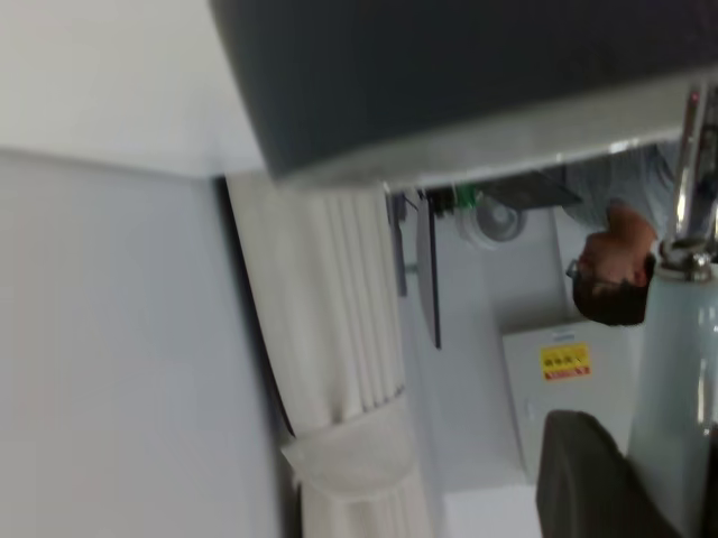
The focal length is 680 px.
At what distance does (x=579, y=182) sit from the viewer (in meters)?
1.798

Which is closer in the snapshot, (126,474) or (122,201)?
(126,474)

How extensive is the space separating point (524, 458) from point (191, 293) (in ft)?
10.167

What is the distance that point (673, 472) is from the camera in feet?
0.386

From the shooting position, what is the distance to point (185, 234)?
696mm

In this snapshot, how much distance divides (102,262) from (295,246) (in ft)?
0.961

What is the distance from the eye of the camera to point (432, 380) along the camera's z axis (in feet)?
11.503

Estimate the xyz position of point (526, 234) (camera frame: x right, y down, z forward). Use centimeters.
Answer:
(83.4, -19.8, 330.2)

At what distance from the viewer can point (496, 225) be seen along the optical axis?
10.227 feet

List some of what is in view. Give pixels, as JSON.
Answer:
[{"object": "person", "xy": [610, 270]}, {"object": "cup", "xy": [449, 80]}, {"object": "pale spoon handle", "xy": [672, 381]}]

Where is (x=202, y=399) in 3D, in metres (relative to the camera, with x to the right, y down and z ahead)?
(-0.151, 0.124, 0.682)

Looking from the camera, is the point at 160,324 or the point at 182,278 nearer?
the point at 160,324

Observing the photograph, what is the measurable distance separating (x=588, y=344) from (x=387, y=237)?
269.0 centimetres

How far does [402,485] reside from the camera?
881mm

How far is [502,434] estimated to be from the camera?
11.406 feet

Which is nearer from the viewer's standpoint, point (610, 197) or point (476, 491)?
point (610, 197)

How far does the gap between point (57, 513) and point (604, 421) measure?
3287 mm

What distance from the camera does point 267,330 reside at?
2.737ft
